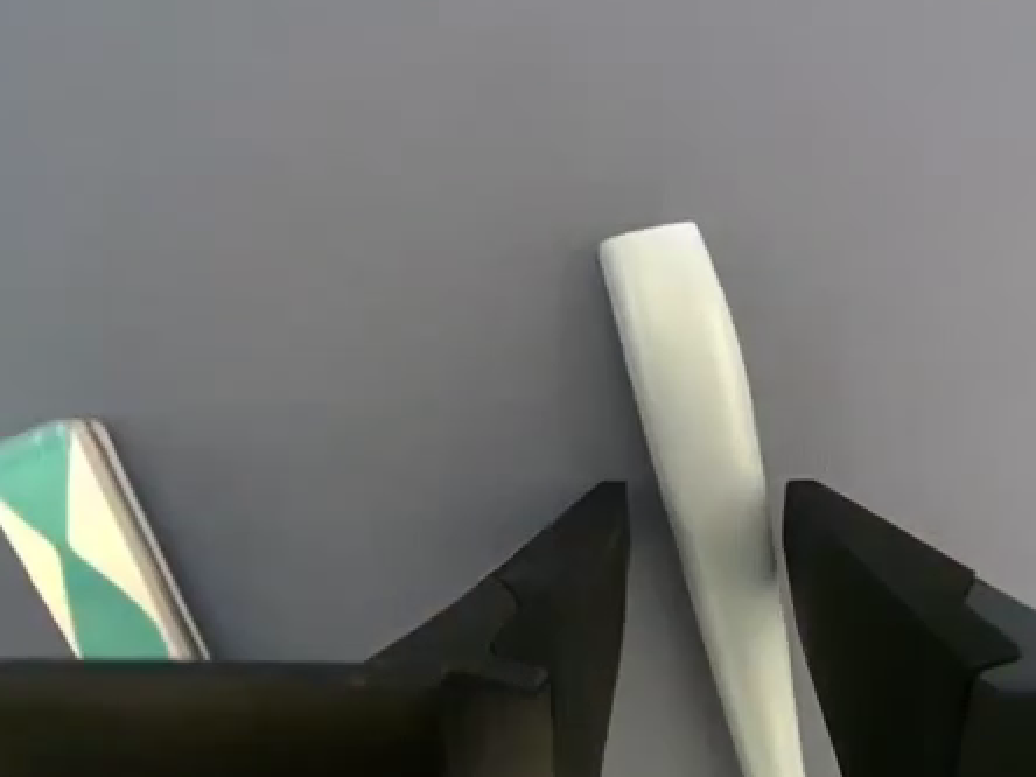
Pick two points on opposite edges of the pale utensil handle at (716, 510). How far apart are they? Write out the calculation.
Actual size ≈ 1.4 cm
Endpoints: (671, 522), (766, 498)
Size in pixels = √((766 - 671)² + (522 - 498)²) = 98 px
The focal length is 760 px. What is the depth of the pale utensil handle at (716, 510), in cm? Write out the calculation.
Distance from the camera = focal length · actual size / size in pixels = 760 · 1.4 / 98 = 10.9 cm
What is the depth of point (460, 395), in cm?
10.1
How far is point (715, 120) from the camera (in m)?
0.11
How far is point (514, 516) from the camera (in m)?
0.10
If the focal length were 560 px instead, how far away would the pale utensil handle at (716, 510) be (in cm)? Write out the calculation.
Distance from the camera = focal length · actual size / size in pixels = 560 · 1.4 / 98 = 8.0 cm
